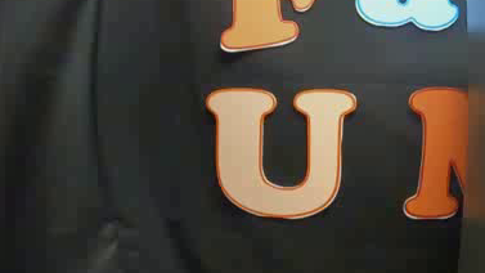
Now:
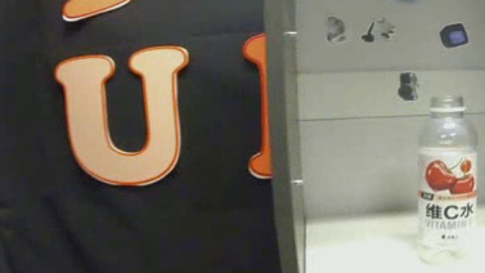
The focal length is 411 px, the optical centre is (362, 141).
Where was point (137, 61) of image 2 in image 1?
[302, 100]
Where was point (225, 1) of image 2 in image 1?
[386, 52]
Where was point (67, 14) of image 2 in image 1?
[225, 44]
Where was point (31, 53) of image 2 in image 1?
[176, 78]
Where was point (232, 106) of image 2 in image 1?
[393, 150]
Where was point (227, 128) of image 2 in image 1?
[386, 170]
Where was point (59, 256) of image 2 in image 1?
out of view
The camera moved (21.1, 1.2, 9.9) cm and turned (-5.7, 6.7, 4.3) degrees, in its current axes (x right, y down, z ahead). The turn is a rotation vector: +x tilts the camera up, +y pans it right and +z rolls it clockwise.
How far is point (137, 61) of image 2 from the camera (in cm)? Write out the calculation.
Same point in image 1: (302, 100)
Lens distortion: too large to triangulate
Depth by eye: about 72.1 cm
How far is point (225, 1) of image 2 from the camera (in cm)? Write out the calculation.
Same point in image 1: (386, 52)
Lens distortion: too large to triangulate
Depth by eye: about 73.9 cm
